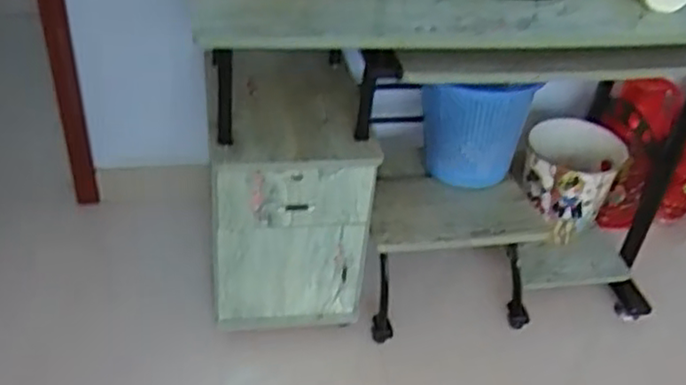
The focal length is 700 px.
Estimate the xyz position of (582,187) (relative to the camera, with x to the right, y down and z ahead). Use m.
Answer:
(0.511, -0.012, 1.527)

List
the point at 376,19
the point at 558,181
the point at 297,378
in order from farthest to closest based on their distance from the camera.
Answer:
1. the point at 297,378
2. the point at 558,181
3. the point at 376,19

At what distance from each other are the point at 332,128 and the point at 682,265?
1056 mm

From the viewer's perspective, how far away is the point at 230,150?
1224 mm

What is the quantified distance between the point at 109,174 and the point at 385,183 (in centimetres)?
78.2

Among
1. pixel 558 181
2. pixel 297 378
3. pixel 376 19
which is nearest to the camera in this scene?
pixel 376 19

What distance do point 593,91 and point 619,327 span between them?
0.564 meters

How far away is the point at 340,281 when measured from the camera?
4.652 feet

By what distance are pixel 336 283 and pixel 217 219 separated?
0.284 m

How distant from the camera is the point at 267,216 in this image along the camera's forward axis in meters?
1.285

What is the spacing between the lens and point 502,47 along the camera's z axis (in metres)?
1.130

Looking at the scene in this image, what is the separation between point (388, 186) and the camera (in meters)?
1.497

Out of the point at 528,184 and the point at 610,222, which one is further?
the point at 610,222

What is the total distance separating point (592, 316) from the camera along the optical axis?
165.3 cm

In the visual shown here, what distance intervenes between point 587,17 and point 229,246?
0.751m

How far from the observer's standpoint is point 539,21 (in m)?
1.163

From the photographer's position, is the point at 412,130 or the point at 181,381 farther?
the point at 181,381

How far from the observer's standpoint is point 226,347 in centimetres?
195.6

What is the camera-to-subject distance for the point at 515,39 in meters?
1.135

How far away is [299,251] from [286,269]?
5.4 centimetres

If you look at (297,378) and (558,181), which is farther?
(297,378)

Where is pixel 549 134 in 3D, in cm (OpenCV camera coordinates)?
(47.7, -13.6, 165.2)

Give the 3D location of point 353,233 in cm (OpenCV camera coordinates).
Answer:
(1.8, 7.7, 133.4)
